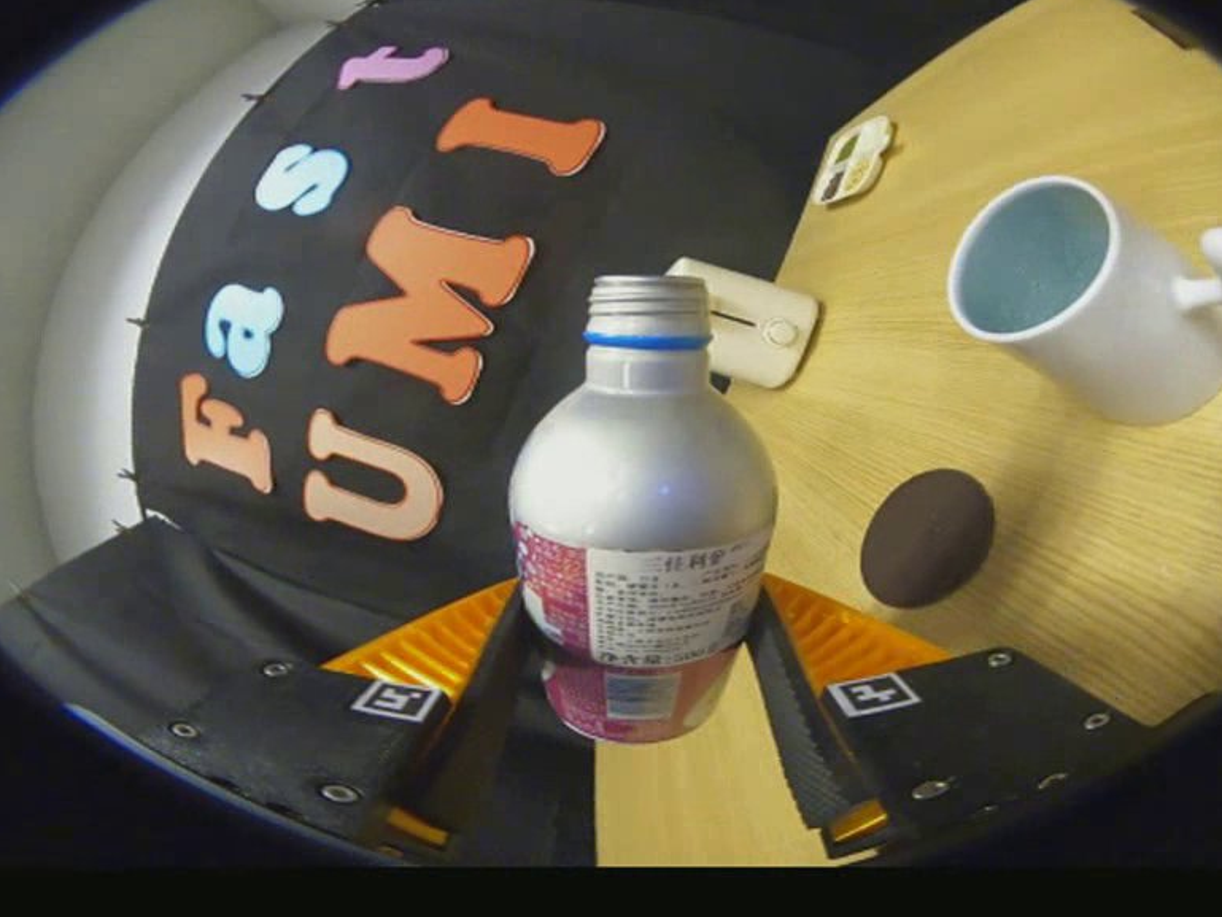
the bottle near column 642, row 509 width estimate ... 2 in
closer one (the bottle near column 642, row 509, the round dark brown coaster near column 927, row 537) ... the bottle
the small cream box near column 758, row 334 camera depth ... 19 in
